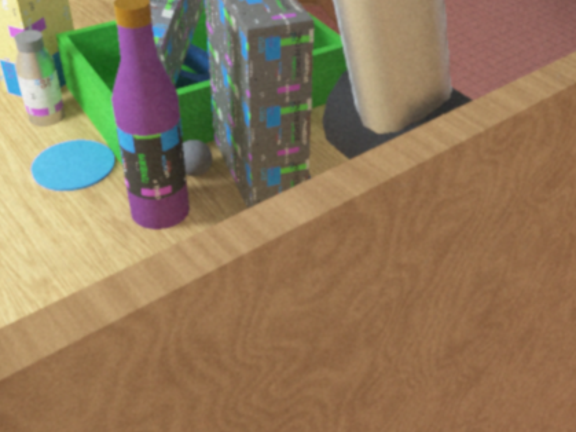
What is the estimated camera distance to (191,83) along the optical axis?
863mm

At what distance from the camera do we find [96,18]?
108.9cm

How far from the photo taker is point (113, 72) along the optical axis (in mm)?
954

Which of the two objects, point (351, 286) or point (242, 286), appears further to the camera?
point (351, 286)

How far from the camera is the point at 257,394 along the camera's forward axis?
334 mm

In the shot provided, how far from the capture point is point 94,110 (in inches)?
33.56

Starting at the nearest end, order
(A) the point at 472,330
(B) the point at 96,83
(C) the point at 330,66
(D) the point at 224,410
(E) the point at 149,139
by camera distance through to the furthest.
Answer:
(D) the point at 224,410 < (A) the point at 472,330 < (E) the point at 149,139 < (B) the point at 96,83 < (C) the point at 330,66

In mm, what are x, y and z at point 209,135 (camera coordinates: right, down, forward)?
(-91, -93, 851)

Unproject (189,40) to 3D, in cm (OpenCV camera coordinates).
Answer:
(-11.6, -20.5, 85.6)

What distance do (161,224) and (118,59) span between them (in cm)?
31.0

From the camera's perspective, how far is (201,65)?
940 mm

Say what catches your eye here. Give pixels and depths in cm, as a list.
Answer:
- coaster [73, 165]: 81.4 cm
- bottle [37, 80]: 83.6 cm

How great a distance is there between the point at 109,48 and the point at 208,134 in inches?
7.76

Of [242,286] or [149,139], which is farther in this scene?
[149,139]

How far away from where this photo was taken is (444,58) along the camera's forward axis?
0.461 meters

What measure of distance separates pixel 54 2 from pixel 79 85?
0.107m

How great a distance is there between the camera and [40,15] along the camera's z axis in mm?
868

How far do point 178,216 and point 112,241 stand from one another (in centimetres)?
6.9
